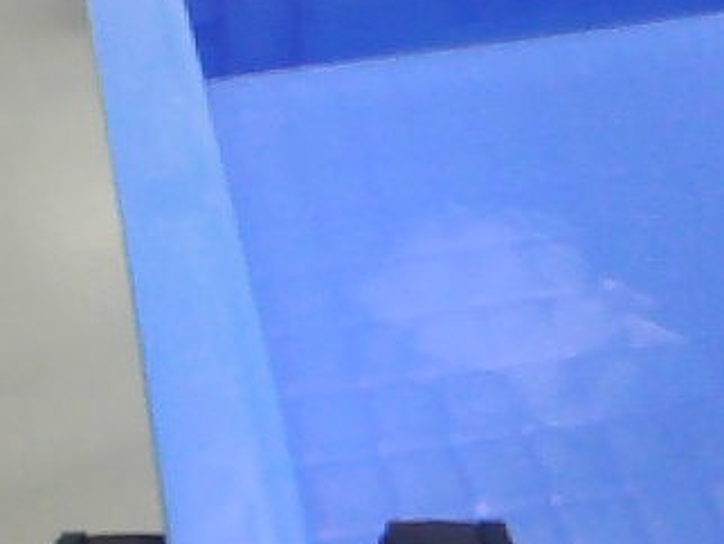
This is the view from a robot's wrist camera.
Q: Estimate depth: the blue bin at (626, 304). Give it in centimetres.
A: Somewhere near 33.4 cm.
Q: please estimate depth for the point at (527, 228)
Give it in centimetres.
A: Looks like 34.7 cm.
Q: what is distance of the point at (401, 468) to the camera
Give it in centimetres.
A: Roughly 28.8 cm.
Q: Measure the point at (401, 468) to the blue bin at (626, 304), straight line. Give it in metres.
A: Close to 0.091 m.
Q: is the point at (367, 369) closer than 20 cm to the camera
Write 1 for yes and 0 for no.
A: 0
